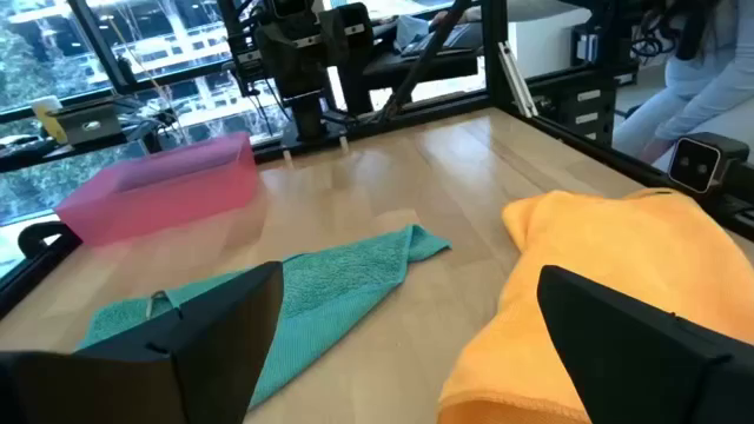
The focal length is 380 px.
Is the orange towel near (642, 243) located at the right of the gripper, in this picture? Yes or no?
yes

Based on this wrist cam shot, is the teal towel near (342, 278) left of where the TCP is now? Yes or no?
yes

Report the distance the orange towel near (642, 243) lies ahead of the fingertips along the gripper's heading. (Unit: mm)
168 mm or so.

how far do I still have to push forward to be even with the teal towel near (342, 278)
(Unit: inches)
Something like 8.5 in.

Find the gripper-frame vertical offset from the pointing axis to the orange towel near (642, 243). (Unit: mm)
It's 63 mm down in the gripper's frame.

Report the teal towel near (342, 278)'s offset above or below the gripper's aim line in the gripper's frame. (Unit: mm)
Move the gripper 120 mm down.

